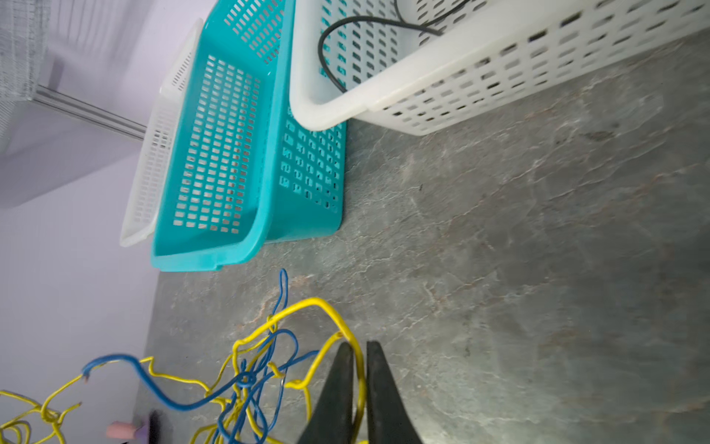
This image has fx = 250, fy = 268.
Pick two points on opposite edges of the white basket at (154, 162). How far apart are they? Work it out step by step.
Real size ≈ 35.8 cm
Edges: (134, 243), (180, 49)
Size in pixels = √((180 − 134)² + (243 − 49)²) = 199 px
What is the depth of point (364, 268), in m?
0.23
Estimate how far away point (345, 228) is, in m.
0.25
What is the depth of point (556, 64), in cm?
12.8
